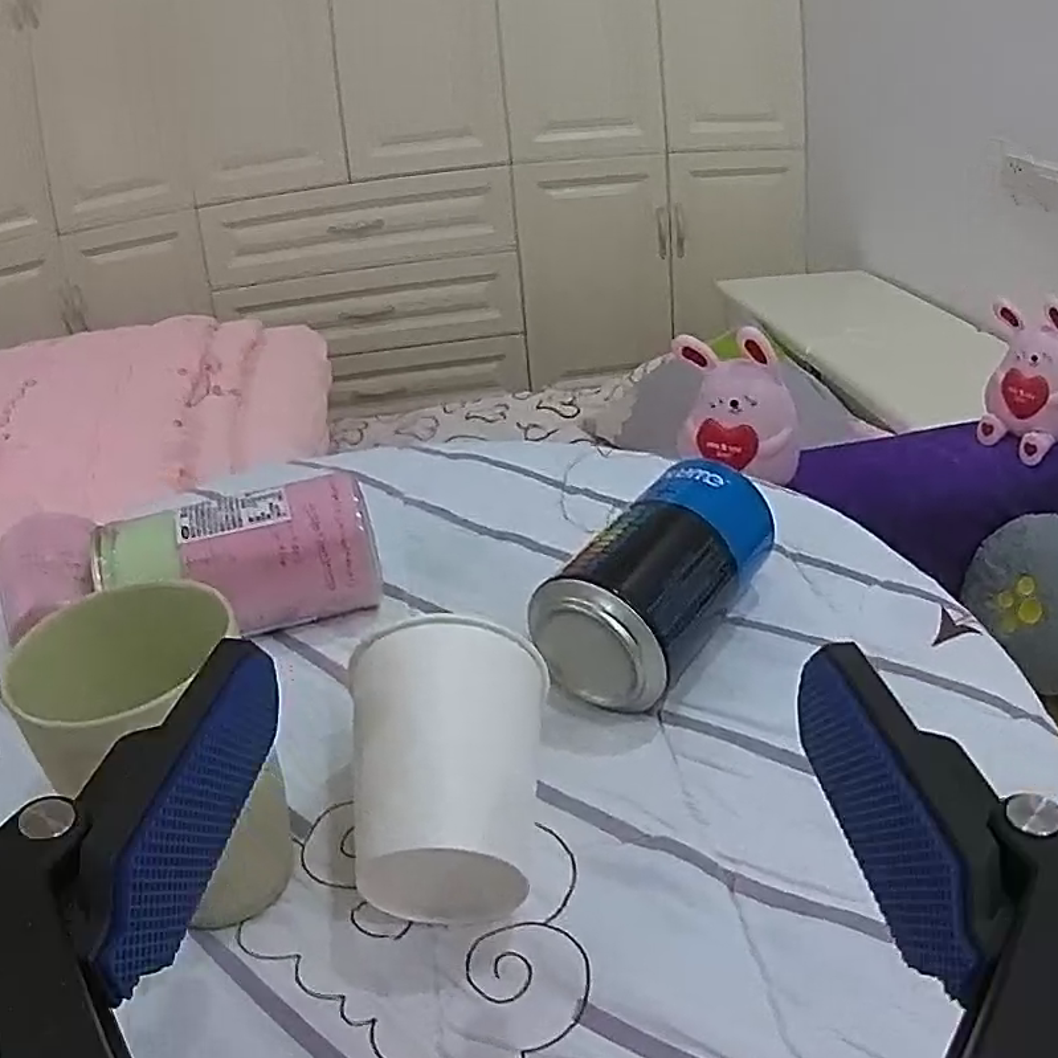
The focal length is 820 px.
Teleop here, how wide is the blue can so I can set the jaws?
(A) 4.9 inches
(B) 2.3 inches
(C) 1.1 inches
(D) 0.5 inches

(B)

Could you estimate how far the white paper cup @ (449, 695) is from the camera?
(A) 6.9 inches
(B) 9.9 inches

(B)

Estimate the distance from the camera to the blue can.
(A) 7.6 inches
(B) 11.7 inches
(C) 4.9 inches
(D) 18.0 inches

(B)

